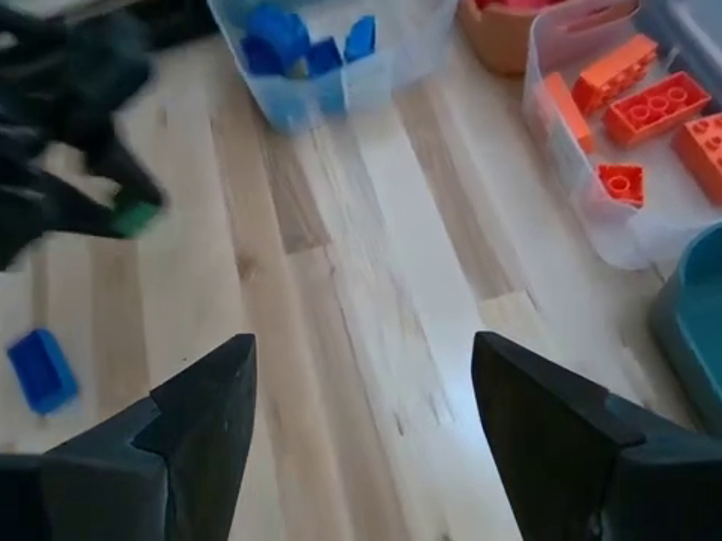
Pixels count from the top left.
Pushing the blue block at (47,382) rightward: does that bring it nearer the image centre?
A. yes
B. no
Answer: A
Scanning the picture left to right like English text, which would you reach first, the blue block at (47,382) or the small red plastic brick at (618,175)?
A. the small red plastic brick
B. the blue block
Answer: B
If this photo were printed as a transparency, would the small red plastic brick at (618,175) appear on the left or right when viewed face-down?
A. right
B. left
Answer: B
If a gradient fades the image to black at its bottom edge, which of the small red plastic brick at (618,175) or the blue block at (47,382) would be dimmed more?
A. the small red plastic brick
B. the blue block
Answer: B
